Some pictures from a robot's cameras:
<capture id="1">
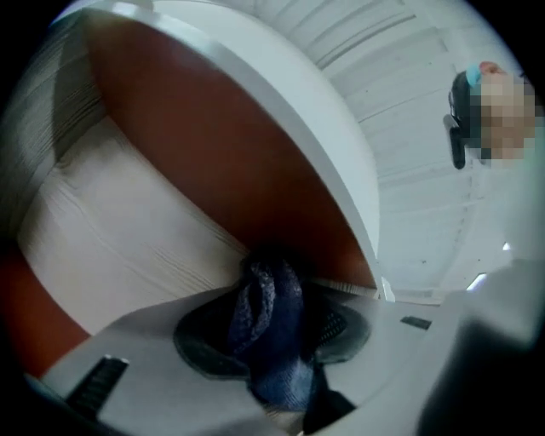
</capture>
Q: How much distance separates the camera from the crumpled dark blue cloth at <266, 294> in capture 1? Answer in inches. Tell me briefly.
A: 3.4 inches, roughly.
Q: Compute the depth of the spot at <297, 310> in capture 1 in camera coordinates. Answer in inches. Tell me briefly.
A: 3.2 inches or so.
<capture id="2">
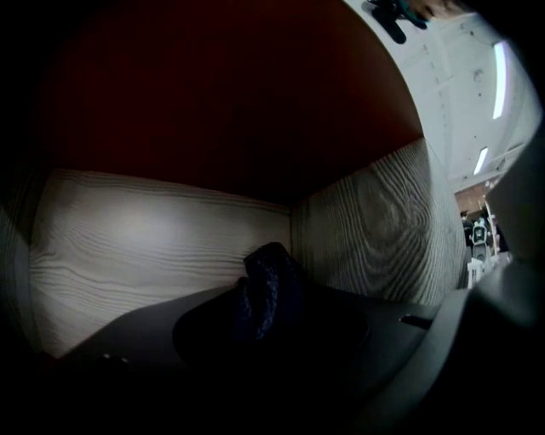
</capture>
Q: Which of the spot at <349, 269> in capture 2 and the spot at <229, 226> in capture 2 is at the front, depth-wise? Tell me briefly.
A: the spot at <349, 269> in capture 2
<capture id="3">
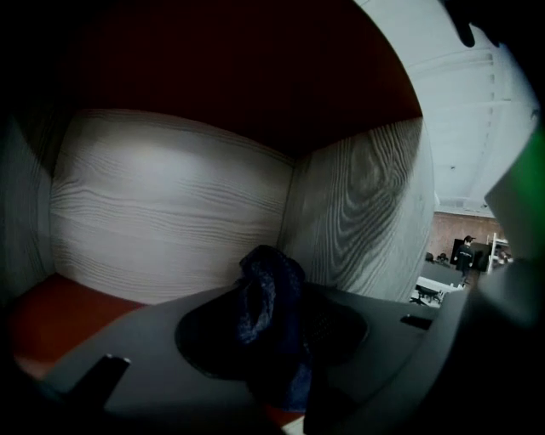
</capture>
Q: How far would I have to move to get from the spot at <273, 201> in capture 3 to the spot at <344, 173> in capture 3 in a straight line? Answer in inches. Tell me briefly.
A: Roughly 3.3 inches.
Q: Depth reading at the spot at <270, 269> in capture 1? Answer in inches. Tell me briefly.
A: 3.9 inches or so.
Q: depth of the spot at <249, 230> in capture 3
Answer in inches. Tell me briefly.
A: Approximately 5.6 inches.
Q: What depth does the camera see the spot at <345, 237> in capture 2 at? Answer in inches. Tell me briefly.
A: 3.4 inches, roughly.
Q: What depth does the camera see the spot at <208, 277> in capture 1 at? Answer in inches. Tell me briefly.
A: About 5.1 inches.
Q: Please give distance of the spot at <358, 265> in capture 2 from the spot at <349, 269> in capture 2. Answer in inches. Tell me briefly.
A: Straight line: 0.3 inches.
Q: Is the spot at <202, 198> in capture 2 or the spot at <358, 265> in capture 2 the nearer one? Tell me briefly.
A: The spot at <358, 265> in capture 2 is nearer.
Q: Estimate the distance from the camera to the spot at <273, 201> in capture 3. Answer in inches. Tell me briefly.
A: Looks like 6.0 inches.
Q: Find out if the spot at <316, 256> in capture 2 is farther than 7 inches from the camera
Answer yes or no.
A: no
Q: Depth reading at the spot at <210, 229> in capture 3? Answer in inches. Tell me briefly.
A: That's 4.8 inches.
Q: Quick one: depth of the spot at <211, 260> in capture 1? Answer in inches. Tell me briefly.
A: The spot at <211, 260> in capture 1 sits about 5.3 inches away.
